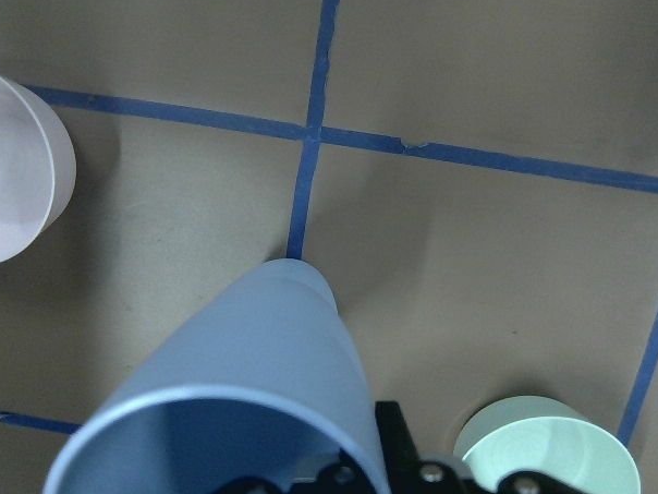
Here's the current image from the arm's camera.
For point <28, 201> versus point <78, 459>, closer to the camera is point <78, 459>.
